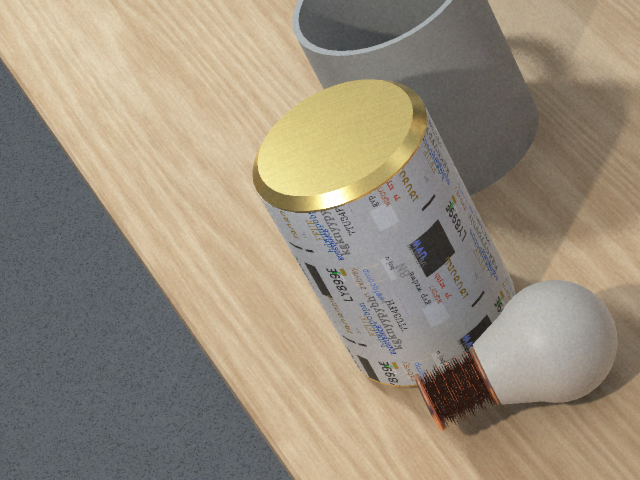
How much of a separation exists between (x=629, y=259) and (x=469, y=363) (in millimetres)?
98

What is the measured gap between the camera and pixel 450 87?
3.512 feet

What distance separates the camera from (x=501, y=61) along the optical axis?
1.090 m

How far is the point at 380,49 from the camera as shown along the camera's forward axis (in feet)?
3.450

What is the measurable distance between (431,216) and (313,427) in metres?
0.114

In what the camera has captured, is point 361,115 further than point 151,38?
No

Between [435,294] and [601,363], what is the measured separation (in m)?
0.074

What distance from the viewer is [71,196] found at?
92.93 inches

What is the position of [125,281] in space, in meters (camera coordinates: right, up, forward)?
(-0.172, -0.037, 2.232)

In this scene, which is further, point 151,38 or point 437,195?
point 151,38

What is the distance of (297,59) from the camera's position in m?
1.234

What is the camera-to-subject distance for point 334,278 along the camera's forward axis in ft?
3.248

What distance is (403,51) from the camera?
1053mm

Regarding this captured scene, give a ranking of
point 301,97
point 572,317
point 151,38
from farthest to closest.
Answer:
point 151,38, point 301,97, point 572,317

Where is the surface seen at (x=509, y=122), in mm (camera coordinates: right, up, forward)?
(83, 51, 1098)

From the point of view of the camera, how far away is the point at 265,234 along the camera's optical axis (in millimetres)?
1143

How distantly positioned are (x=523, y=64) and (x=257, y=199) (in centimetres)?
13.7
